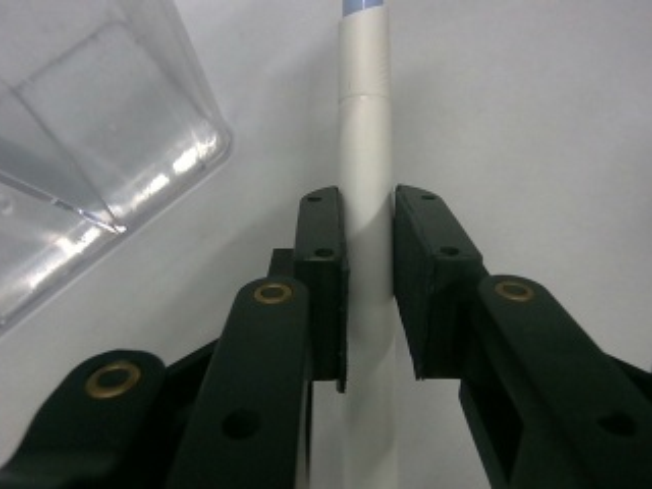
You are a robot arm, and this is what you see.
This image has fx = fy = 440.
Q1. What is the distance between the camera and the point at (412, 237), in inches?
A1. ~3.3 in

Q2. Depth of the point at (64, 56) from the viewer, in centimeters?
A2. ~13.7 cm

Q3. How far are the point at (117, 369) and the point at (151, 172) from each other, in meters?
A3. ~0.084 m

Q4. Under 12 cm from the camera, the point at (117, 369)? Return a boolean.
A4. True

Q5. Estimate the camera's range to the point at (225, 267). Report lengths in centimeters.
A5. ~12.7 cm

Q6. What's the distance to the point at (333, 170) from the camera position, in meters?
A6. ~0.132 m

